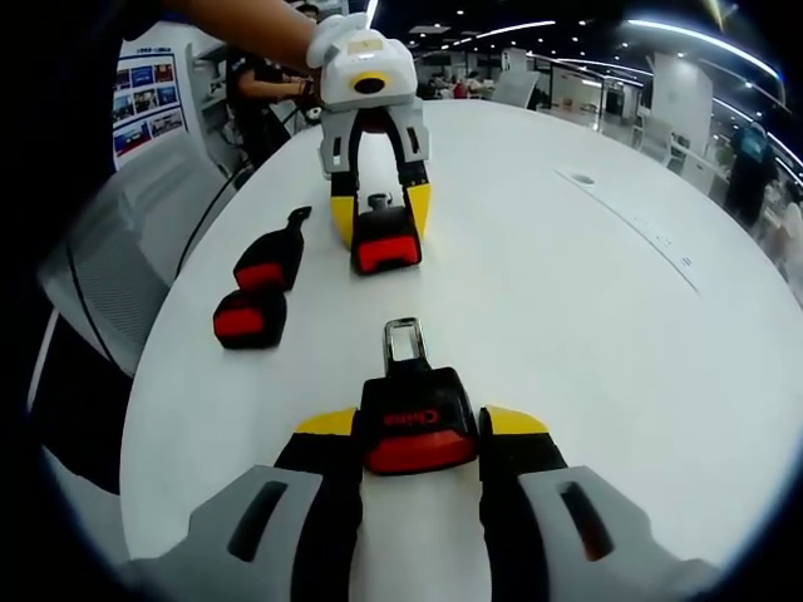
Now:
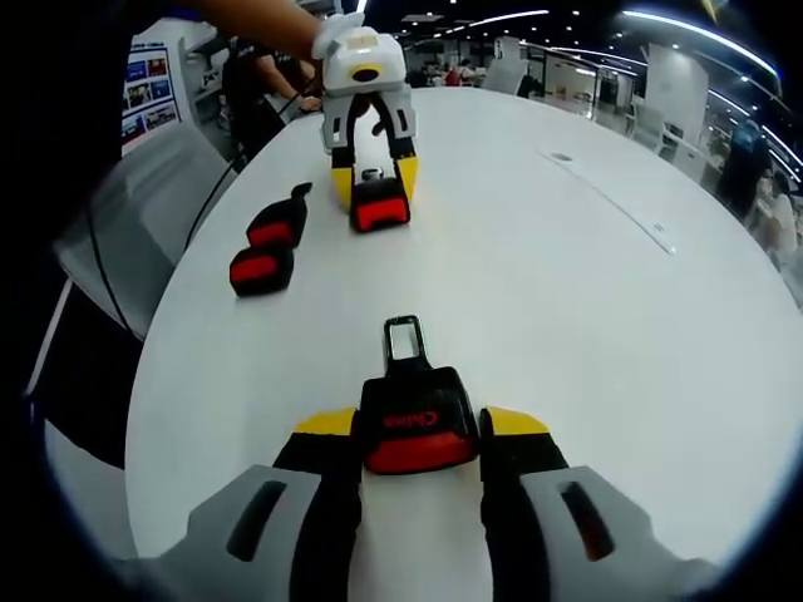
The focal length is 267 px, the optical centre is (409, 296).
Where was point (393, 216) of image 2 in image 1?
[400, 256]
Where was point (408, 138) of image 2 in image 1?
[420, 162]
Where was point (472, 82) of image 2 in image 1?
[480, 94]
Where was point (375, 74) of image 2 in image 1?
[381, 85]
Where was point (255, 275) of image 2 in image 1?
[240, 331]
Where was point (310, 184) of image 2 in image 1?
[309, 209]
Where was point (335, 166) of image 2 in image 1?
[335, 193]
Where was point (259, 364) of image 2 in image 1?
[249, 434]
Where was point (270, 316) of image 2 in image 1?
[260, 377]
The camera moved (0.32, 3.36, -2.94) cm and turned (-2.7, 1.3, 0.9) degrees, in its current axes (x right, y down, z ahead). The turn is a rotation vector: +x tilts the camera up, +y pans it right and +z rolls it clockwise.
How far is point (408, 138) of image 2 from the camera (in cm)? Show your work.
Same point in image 1: (420, 162)
Lens distortion: too large to triangulate
Depth by eye ≈ 23.7 cm
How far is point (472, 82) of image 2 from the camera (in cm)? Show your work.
Same point in image 1: (480, 94)
Lens distortion: too large to triangulate
Depth by eye ≈ 334.3 cm
